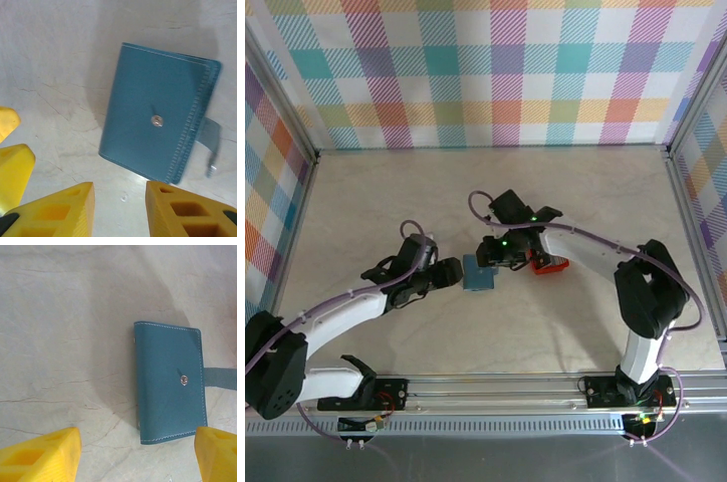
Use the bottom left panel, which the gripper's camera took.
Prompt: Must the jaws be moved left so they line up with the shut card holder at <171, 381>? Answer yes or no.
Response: No

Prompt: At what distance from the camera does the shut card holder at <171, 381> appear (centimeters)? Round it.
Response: Approx. 18 cm

